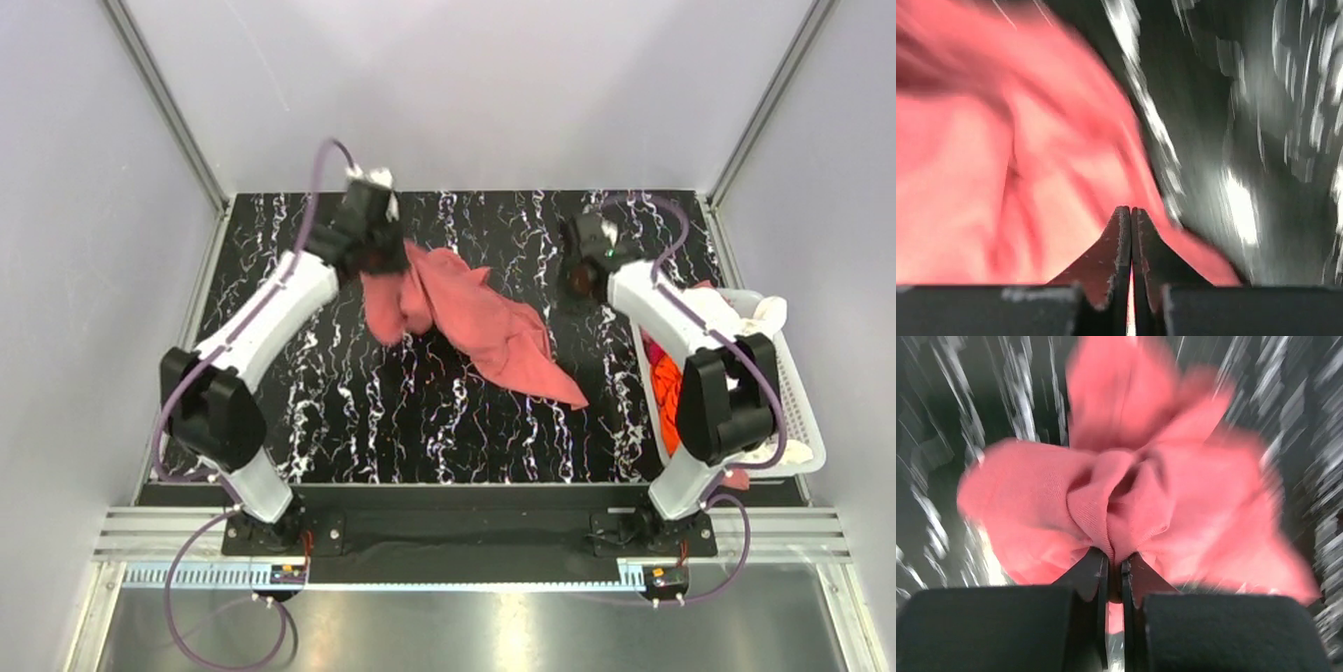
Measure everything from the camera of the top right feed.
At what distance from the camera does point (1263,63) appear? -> 221 mm from the camera.
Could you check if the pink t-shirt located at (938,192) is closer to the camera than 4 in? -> nope
